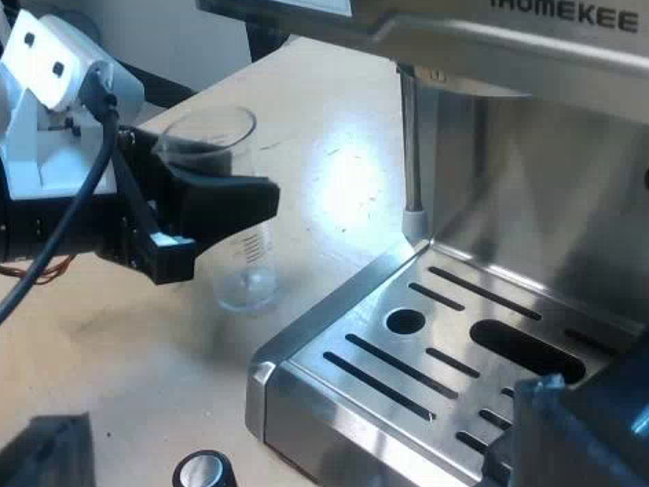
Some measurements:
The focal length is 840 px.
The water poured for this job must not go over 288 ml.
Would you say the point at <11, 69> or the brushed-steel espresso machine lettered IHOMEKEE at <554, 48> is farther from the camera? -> The point at <11, 69>.
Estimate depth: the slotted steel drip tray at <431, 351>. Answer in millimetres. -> Approx. 392 mm.
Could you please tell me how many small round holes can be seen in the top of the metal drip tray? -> One round hole
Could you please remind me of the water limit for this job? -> 288 ml
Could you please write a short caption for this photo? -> A robot gripper works at a tabletop next to a silver coffee machine.
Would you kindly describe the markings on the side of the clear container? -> It has a column of short, dark graduation lines.
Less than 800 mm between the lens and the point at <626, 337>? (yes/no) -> Yes.
